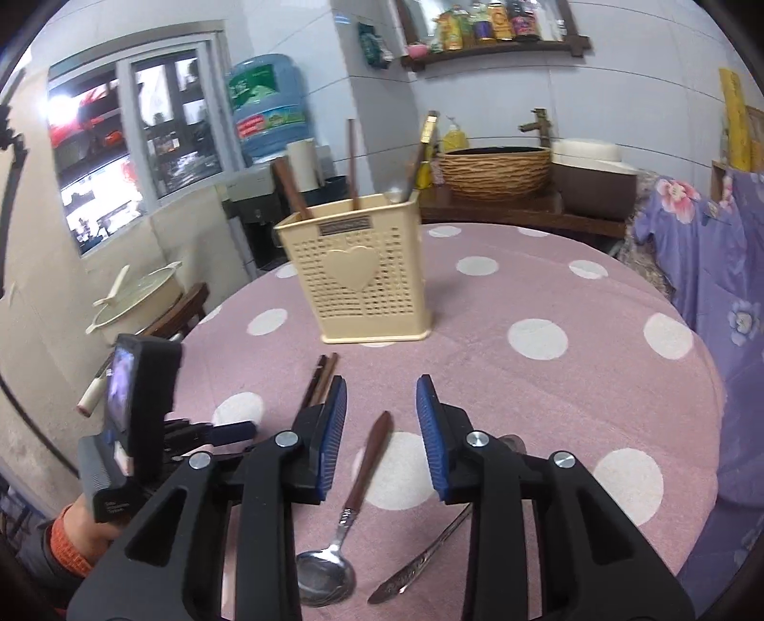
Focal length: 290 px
Prompt: Which side should I shove the white pot at 128,311 from, right or left, so it slides out of the frame across the closer side edge?
Response: right

Prompt: Which half of the photo should I crop off to keep the part of the white pot at 128,311, left or right?
Response: right

